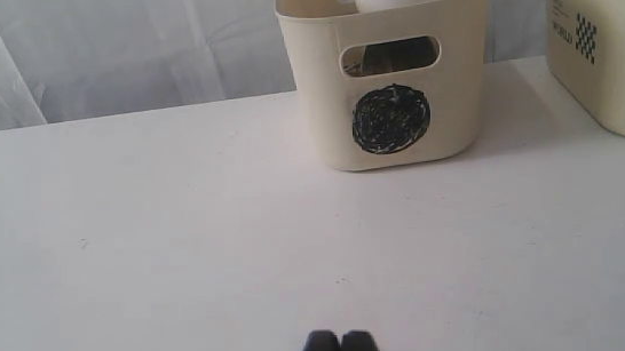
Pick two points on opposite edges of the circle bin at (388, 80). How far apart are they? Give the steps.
True size ≈ 15.8 cm
Edges: (293, 72), (482, 72)
Size in pixels = 482 − 293 = 189 px
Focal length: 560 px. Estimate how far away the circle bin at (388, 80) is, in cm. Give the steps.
Distance = focal length × true size / size in pixels = 560 × 15.8 / 189 = 46.8 cm
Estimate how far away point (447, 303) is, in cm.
36.0
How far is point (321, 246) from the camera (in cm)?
43.1
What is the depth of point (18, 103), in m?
0.792
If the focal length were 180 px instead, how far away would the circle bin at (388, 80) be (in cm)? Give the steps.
Distance = focal length × true size / size in pixels = 180 × 15.8 / 189 = 15.0 cm
